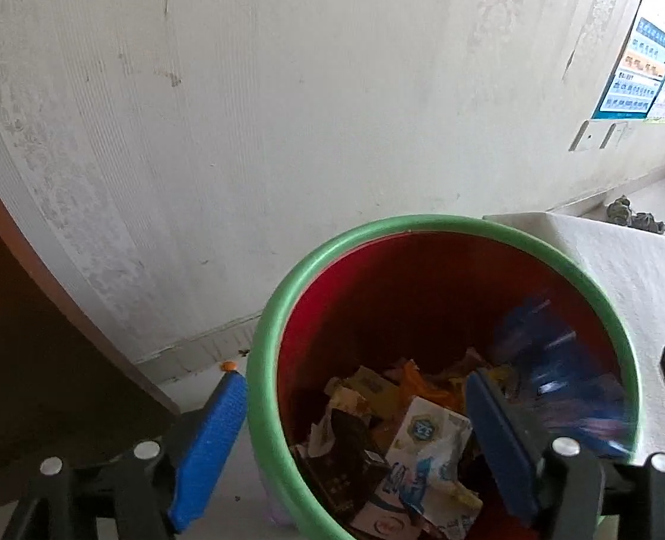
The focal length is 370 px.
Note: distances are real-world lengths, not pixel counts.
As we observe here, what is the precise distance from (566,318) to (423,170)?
0.358 metres

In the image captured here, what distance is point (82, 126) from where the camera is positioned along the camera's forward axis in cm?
26.5

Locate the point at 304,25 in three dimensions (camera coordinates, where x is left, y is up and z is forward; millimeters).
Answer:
(31, 234, 293)

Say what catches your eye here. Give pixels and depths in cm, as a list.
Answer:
- crumpled milk carton (424, 445): 23.5 cm

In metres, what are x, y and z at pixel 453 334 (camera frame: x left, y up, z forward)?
(-0.113, -0.061, 0.325)

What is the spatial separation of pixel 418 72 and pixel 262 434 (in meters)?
0.416

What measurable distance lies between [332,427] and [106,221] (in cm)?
32.6

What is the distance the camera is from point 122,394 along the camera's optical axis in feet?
1.400

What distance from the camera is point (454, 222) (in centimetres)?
25.6

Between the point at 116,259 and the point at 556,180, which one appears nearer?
the point at 116,259

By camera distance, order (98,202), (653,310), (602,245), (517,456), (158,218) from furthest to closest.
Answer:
(158,218)
(98,202)
(602,245)
(653,310)
(517,456)

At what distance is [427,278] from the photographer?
288mm

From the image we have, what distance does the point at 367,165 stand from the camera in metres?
0.483

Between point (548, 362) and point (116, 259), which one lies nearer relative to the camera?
point (548, 362)

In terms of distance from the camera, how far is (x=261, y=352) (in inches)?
6.87

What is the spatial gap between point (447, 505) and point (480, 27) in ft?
1.660

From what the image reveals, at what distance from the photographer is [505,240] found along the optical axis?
9.90 inches

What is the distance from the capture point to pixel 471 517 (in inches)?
7.86
